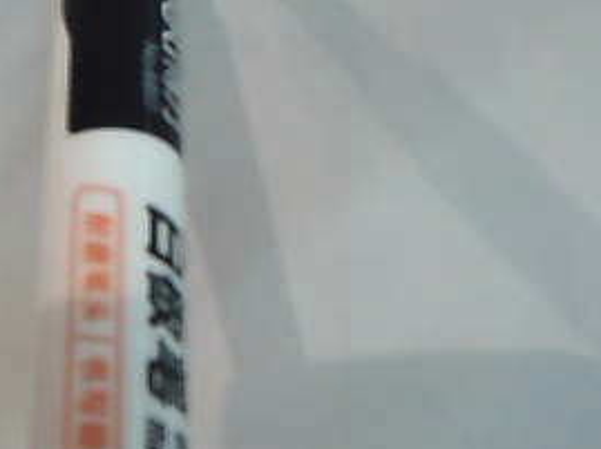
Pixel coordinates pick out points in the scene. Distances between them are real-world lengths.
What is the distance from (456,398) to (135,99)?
0.10 meters

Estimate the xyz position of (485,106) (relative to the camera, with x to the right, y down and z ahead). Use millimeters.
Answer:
(26, -16, 146)

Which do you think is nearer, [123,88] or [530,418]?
[123,88]

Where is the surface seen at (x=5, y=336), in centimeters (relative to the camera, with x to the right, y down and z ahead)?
(-6.9, 2.6, 23.3)

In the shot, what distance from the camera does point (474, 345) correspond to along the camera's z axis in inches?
6.84

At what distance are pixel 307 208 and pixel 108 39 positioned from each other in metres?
0.07

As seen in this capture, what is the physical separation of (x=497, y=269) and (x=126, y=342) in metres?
0.08

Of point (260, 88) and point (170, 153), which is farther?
point (260, 88)

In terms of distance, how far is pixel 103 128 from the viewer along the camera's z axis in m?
0.11

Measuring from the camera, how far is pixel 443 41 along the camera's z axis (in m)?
0.14

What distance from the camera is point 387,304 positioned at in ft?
0.58

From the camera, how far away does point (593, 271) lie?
0.510 feet

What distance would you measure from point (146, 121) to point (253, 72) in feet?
0.17

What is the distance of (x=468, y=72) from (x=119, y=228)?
6.5 centimetres

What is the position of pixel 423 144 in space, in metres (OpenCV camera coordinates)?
(0.018, -0.012, 0.154)

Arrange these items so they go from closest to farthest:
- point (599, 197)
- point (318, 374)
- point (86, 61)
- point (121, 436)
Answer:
point (121, 436)
point (86, 61)
point (599, 197)
point (318, 374)

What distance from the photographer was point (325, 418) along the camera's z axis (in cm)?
20.1

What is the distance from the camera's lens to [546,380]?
0.17m

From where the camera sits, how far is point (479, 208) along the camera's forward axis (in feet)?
0.52

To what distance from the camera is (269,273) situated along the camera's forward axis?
183mm

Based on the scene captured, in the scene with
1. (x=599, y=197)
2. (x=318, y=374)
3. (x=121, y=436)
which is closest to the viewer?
(x=121, y=436)

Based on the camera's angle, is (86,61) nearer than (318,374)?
Yes

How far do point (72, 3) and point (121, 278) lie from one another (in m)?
0.04
